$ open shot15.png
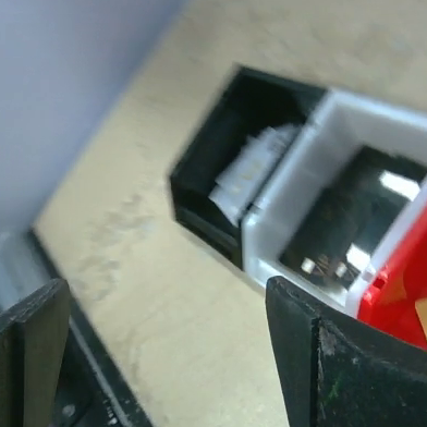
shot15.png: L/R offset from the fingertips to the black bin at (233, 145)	right 73 millimeters
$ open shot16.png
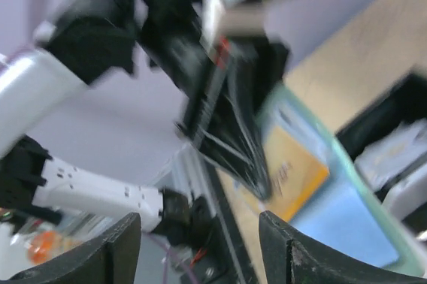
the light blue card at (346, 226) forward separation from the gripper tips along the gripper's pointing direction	19 millimeters
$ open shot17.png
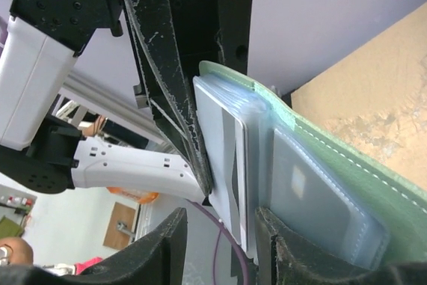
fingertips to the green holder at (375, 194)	83 millimeters
